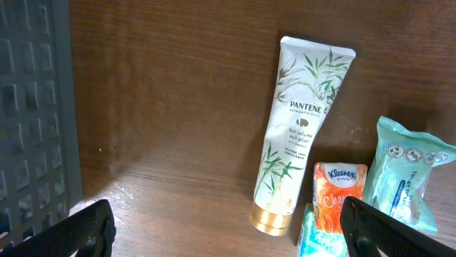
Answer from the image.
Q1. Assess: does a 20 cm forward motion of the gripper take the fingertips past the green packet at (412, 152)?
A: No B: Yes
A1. B

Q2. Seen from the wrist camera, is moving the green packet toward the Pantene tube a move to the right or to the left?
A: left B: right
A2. A

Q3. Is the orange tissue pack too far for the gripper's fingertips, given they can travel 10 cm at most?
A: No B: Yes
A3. B

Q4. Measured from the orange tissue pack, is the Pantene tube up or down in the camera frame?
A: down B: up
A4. B

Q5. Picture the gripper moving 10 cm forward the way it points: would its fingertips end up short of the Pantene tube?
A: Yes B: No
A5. A

